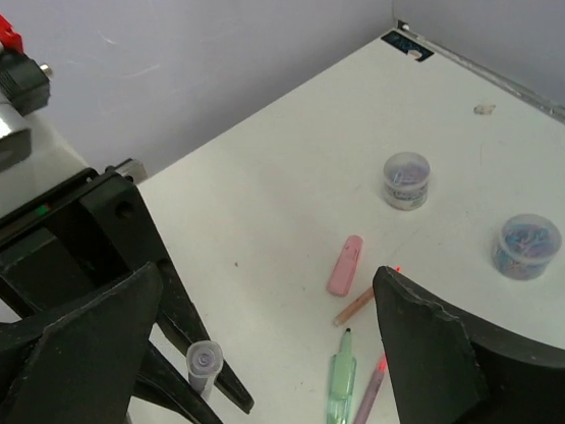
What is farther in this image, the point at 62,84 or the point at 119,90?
the point at 119,90

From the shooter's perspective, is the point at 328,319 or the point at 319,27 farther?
the point at 319,27

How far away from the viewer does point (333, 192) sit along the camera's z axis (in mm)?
586

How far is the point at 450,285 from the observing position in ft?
1.539

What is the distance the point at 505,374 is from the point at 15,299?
0.187 m

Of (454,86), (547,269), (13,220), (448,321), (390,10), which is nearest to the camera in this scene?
(448,321)

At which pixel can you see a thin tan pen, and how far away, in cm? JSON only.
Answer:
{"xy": [354, 306], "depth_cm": 47.7}

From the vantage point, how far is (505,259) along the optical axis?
0.443 meters

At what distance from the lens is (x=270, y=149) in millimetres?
664

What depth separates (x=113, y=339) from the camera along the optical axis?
4.23 inches

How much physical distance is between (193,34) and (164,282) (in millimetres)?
544

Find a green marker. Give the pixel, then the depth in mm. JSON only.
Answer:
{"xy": [340, 382], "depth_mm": 425}

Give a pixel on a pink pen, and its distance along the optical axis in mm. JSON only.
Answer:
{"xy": [368, 400], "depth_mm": 417}

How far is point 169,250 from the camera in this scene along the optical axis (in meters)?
0.598

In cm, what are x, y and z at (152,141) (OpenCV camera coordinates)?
(-22.9, -12.4, 70.5)

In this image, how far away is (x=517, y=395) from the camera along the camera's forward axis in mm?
59

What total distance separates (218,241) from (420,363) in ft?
1.650

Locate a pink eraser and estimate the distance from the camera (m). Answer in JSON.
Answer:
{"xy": [344, 264], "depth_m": 0.508}

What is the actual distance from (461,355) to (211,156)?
0.642m

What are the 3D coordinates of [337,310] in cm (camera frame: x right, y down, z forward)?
(6.7, 12.1, 48.5)

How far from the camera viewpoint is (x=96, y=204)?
6.39 inches
